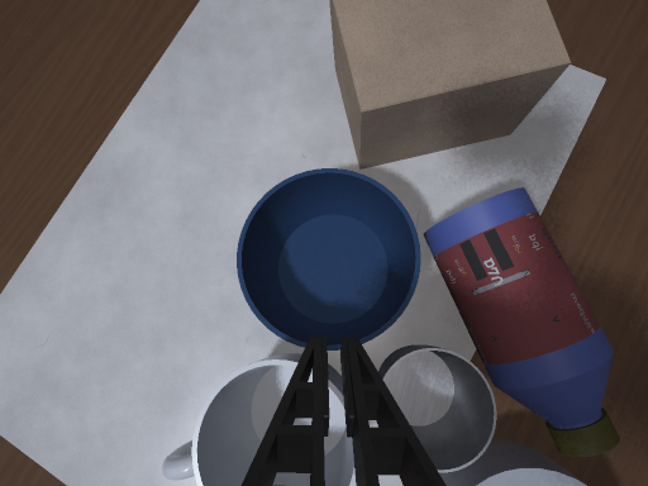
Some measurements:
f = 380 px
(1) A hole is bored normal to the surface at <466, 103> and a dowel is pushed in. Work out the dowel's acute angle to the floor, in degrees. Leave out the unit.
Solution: 0
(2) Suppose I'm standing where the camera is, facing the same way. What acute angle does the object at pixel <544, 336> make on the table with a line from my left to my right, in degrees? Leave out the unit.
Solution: 68
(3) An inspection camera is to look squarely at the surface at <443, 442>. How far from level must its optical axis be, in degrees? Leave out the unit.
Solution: 3
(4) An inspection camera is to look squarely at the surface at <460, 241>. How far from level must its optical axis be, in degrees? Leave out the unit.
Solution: 47
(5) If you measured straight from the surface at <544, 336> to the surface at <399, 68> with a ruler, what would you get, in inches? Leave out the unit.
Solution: 6
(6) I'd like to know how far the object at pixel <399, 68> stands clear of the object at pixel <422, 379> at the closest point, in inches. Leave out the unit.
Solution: 5
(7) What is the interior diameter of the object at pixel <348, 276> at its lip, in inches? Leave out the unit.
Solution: 4
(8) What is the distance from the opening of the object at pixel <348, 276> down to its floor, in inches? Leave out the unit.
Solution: 2
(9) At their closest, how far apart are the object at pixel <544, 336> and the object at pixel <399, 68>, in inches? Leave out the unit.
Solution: 2
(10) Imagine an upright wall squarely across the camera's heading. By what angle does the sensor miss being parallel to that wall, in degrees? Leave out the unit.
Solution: 78
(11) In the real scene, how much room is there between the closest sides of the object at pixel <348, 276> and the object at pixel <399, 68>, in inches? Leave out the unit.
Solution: 1
